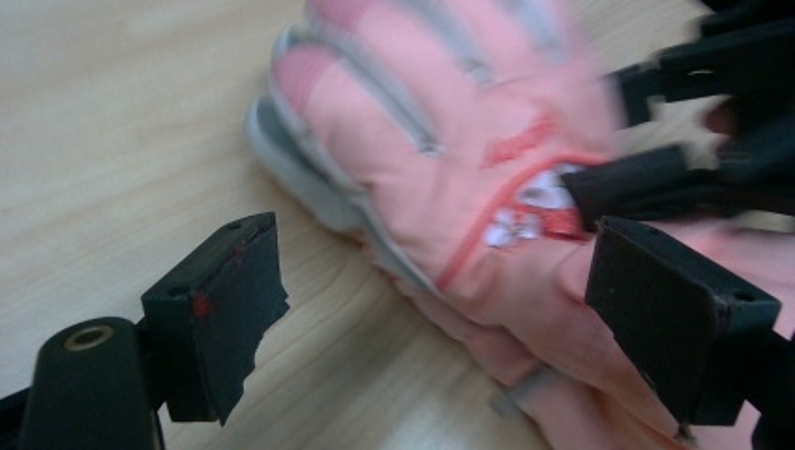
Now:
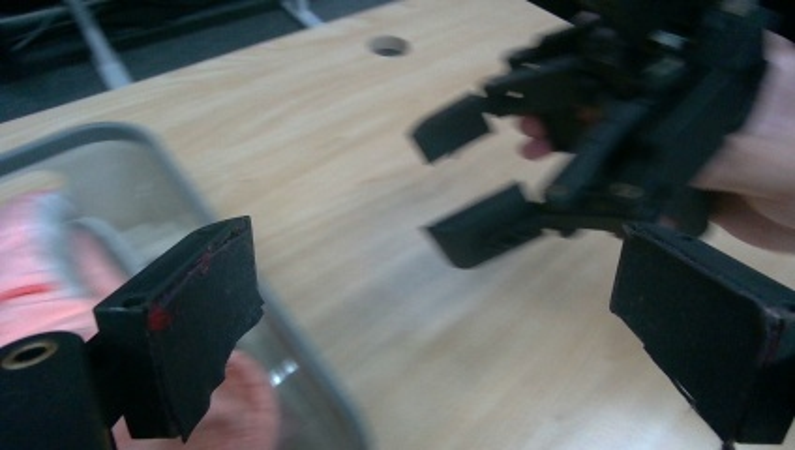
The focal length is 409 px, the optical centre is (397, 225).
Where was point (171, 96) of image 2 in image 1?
out of view
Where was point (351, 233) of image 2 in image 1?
[91, 253]
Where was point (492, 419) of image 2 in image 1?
out of view
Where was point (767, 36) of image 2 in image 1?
out of view
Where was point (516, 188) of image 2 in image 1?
moved
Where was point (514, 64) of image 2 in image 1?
moved
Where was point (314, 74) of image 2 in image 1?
out of view
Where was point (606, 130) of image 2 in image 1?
moved
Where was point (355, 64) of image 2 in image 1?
out of view
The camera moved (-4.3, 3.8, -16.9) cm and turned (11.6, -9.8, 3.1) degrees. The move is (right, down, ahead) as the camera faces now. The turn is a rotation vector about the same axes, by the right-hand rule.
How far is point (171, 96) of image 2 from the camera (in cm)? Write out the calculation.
Same point in image 1: out of view, so can't triangulate
Estimated depth ≈ 40.7 cm
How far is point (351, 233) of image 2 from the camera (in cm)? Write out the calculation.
Same point in image 1: (91, 253)
Lens distortion: small
Corrected for the turn = (91, 253) rotated by (-11.6, 9.8, -3.1) degrees = (184, 345)
Parallax in x = 184 - 351 = -167 px
Pixels from centre = 184 - 397 = -213 px
Depth = (focal length * move right - pixels from centre * move ahead) / parallax = (409 * (-4.3) - (-213) * (-16.9)) / (-167) = (-1758.7 - 3599.7) / (-167) = -5358.4 / (-167) = 32.1 cm
